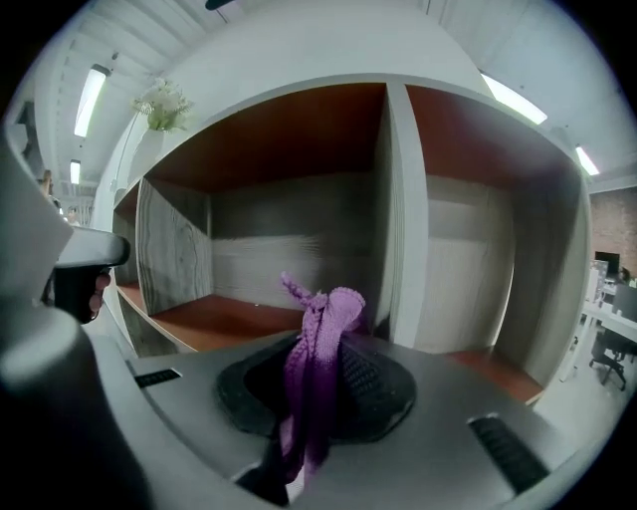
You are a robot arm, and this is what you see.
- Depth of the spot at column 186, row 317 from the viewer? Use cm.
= 16.5
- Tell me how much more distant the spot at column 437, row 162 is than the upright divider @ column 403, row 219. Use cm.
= 6.6
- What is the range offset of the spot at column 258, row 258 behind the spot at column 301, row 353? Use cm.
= 14.9
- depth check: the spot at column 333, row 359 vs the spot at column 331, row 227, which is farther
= spot at column 331, row 227
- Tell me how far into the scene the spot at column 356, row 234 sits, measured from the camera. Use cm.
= 19.9
